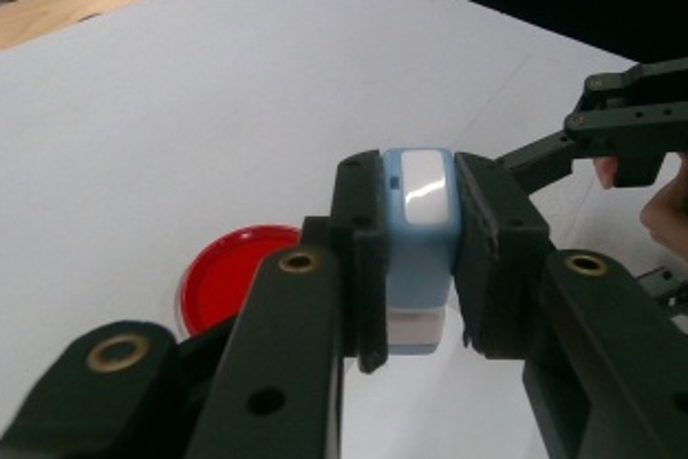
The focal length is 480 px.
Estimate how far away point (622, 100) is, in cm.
19.9
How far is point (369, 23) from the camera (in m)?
0.426
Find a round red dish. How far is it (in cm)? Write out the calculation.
Position in the image: (223, 268)
Endpoints: (184, 322), (267, 226)
Size in the image = √((267 − 184)² + (322 − 226)²) = 127 px
Actual size ≈ 6.1 cm
Depth = focal length × actual size ÷ size in the image = 480 × 6.1 ÷ 127 = 23.1 cm
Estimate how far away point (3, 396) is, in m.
0.186
